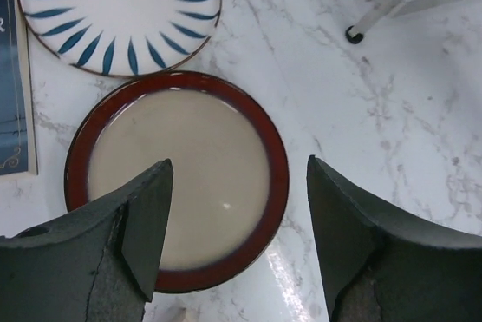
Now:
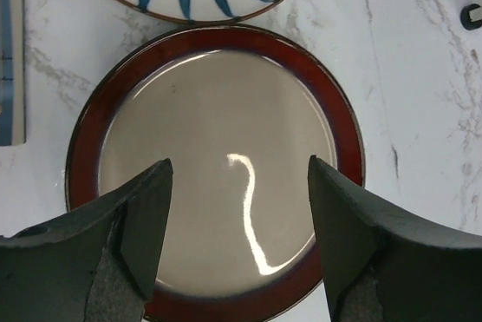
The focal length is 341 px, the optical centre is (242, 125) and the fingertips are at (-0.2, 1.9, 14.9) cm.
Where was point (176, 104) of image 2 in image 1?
[137, 131]
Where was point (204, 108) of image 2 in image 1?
[157, 130]
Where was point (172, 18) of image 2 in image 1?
[126, 76]
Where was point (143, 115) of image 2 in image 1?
[115, 142]
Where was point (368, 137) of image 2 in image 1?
[291, 133]
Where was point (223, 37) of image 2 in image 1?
[162, 81]
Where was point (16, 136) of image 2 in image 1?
[30, 166]
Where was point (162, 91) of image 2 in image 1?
[126, 124]
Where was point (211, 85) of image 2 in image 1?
[160, 114]
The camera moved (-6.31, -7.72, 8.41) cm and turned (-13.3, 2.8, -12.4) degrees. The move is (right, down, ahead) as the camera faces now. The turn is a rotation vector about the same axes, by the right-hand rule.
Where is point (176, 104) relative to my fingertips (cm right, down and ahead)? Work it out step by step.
Match in image 1: (137, 131)
Lens distortion: small
Without the rotation = (137, 131) rotated by (13.3, -2.8, 12.4) degrees = (125, 25)
Shift in y = 25 - 104 = -79 px
Pixels from centre = 25 - 125 = -100 px
Depth = (focal length * move down - pixels from centre * move ahead) / shift = (341 * (-7.72) - (-100) * 8.41) / (-79) = (-2632.52 - (-841)) / (-79) = -1791.52 / (-79) = 22.7 cm
Right of the camera = (x - centre x) * depth / focal length = (176 - 242) * 22.7 / 341 = -4.4 cm
Down from the camera = (y - centre y) * depth / focal length = (104 - 125) * 22.7 / 341 = -1.4 cm
From the fingertips = (right, down, depth) - fingertips = (-4.4, -1.4, 22.7) - (-0.2, 1.9, 14.9) = (-4.2, -3.3, 7.8) cm
Would the fingertips close on that exact spot? no
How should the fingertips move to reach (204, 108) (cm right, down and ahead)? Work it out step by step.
Match in image 1: (157, 130)
Lens distortion: small
Without the rotation = (157, 130) rotated by (13.3, -2.8, 12.4) degrees = (146, 28)
Shift in y = 28 - 108 = -80 px
Pixels from centre = 28 - 125 = -97 px
Depth = (focal length * move down - pixels from centre * move ahead) / shift = (341 * (-7.72) - (-97) * 8.41) / (-80) = (-2632.52 - (-815.77)) / (-80) = -1816.75 / (-80) = 22.7 cm
Right of the camera = (x - centre x) * depth / focal length = (204 - 242) * 22.7 / 341 = -2.5 cm
Down from the camera = (y - centre y) * depth / focal length = (108 - 125) * 22.7 / 341 = -1.1 cm
From the fingertips = (right, down, depth) - fingertips = (-2.5, -1.1, 22.7) - (-0.2, 1.9, 14.9) = (-2.3, -3.0, 7.8) cm
Would the fingertips close on that exact spot? no
